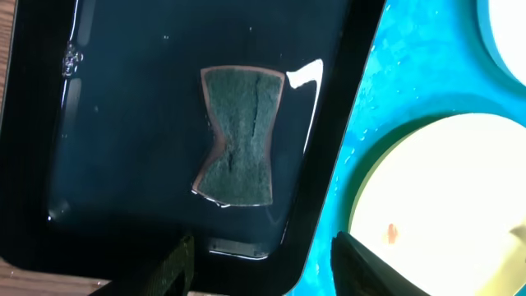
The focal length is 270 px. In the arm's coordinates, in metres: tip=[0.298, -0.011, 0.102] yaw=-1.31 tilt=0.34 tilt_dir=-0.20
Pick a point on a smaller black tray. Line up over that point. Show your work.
Smaller black tray: at (123, 98)
Spot straight below the gripper: (243, 177)
Error right in the image ≈ -0.080 m
Error up in the image ≈ 0.053 m
Image right, in the arm's axes = (cos(yaw), sin(yaw)) = (cos(-1.31), sin(-1.31)) = (0.258, -0.966)
Image up, in the arm's axes = (-sin(yaw), cos(yaw)) = (0.966, 0.258)
Move = error right · image right + error up · image up = -0.080 · (0.258, -0.966) + 0.053 · (0.966, 0.258) = (0.031, 0.091) m
Target = tip + move = (0.298, -0.011) + (0.031, 0.091) = (0.329, 0.080) m
Distance to move = √(0.031² + 0.091²) = 0.096 m
Lined up to begin with (within 0.02 m)? 0.096 ≥ 0.02, so no
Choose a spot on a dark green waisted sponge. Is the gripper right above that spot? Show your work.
Dark green waisted sponge: at (238, 135)
Spot straight below the gripper: (243, 177)
Error right in the image ≈ -0.004 m
Error up in the image ≈ 0.029 m
Image right, in the arm's axes = (cos(yaw), sin(yaw)) = (cos(-1.31), sin(-1.31)) = (0.258, -0.966)
Image up, in the arm's axes = (-sin(yaw), cos(yaw)) = (0.966, 0.258)
Move = error right · image right + error up · image up = -0.004 · (0.258, -0.966) + 0.029 · (0.966, 0.258) = (0.027, 0.011) m
Target = tip + move = (0.298, -0.011) + (0.027, 0.011) = (0.325, 0.000) m
Distance to move = √(0.027² + 0.011²) = 0.029 m
Lined up (within 0.02 m)? 0.029 ≥ 0.02, so no
